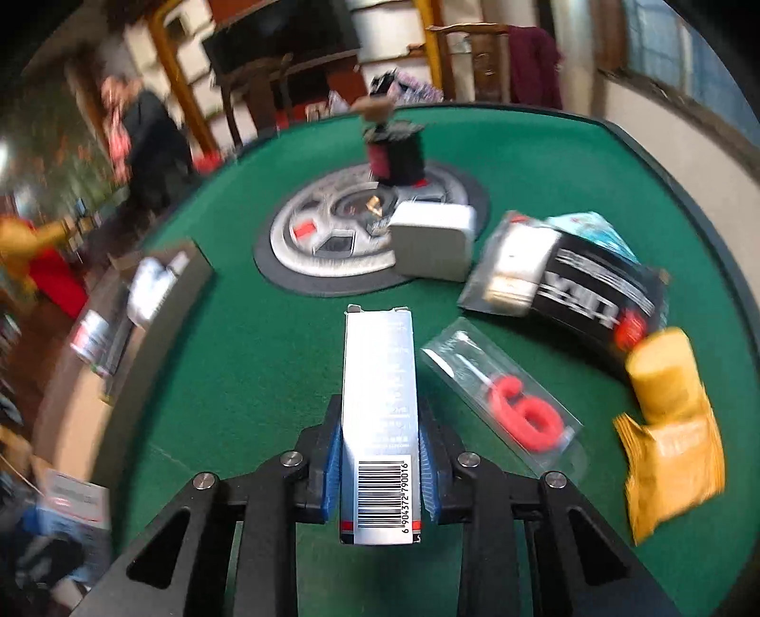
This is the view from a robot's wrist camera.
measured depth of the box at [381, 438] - 4 in.
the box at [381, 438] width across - 1 in.
